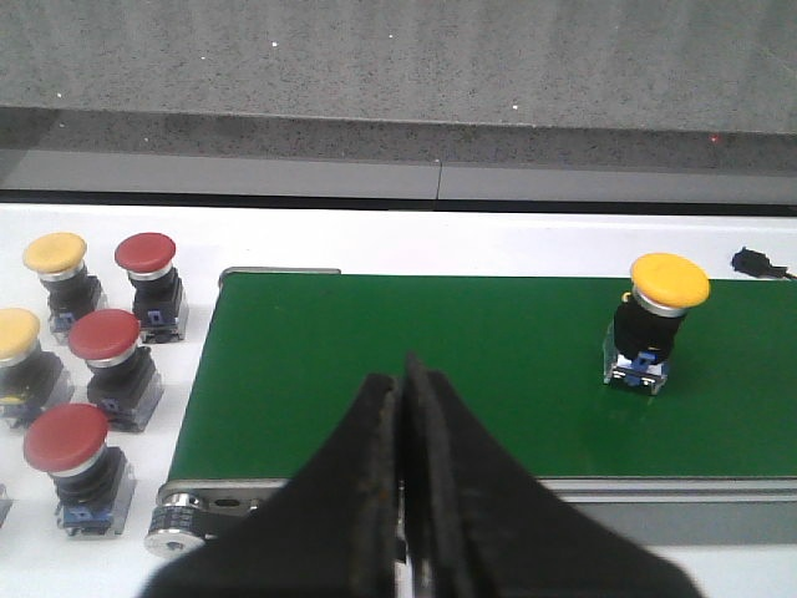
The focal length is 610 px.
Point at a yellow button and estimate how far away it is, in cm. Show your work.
Pixel: (668, 279)
Endpoints: (633, 280), (707, 280)
Apparent size = 707 - 633 = 74 px
True size ≈ 3.7 cm
Distance from the camera = focal length × true size / apparent size = 610 × 3.7 / 74 = 30.5 cm
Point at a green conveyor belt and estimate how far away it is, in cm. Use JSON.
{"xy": [294, 343], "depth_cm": 36.3}
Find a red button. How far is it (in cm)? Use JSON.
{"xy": [67, 435], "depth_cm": 30.4}
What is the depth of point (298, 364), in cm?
35.1
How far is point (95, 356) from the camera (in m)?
0.346
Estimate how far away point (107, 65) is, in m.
0.565
